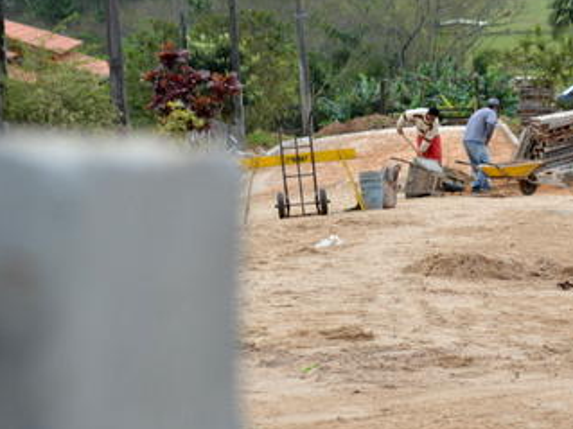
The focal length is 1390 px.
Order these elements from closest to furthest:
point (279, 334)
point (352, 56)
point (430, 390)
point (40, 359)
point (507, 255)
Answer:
point (40, 359) < point (430, 390) < point (279, 334) < point (507, 255) < point (352, 56)

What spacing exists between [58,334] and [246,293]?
38.6 ft

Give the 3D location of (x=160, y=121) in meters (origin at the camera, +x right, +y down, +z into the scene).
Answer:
(-3.09, -2.30, 35.02)

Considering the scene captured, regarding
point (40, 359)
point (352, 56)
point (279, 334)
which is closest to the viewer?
point (40, 359)

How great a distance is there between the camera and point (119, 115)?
30.5 meters

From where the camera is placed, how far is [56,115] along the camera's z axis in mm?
38871

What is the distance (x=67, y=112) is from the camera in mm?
38693

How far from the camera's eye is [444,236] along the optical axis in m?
17.5

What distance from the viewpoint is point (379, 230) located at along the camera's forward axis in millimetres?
18786

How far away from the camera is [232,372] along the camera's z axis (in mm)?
1110

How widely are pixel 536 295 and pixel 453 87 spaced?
175ft

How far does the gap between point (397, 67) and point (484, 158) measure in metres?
52.5

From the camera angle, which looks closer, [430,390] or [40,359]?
[40,359]

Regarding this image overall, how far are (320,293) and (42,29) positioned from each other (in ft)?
217

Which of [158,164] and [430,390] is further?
[430,390]

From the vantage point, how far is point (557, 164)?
29528 mm

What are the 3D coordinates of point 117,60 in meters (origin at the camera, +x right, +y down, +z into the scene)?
(-3.58, -3.28, 30.34)

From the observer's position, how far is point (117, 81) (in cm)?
3008

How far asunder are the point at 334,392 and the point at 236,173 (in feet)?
22.0

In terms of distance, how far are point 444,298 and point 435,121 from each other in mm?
16569

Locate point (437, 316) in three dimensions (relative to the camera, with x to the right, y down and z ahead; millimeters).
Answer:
(1142, 775, 10495)

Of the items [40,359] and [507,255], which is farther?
[507,255]

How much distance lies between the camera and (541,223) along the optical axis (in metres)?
18.9
